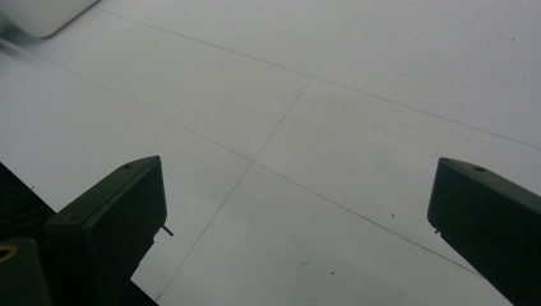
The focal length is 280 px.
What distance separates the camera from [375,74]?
0.747 ft

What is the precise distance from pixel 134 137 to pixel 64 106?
0.101 metres

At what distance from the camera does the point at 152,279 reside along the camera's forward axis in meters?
0.178

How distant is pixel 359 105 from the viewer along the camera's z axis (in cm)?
21.6

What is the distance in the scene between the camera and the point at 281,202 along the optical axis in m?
0.188

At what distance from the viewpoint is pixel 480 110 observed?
196mm

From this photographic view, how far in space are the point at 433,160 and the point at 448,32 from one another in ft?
0.423

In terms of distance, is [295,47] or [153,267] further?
[295,47]

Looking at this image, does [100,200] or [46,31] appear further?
[46,31]

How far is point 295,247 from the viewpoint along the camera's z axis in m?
0.172

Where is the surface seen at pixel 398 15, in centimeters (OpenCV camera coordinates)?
(12.1, -12.9, 25.7)

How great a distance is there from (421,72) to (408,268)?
15.2cm

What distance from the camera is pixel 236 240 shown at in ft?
0.593

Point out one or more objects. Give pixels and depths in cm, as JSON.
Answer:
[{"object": "bin", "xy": [44, 15], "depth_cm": 32.5}]

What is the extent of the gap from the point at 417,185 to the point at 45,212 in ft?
0.921

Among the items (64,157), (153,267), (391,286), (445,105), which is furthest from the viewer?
(64,157)

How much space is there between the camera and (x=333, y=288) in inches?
6.21

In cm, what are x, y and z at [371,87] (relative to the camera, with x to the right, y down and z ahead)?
(8.3, -5.3, 22.2)
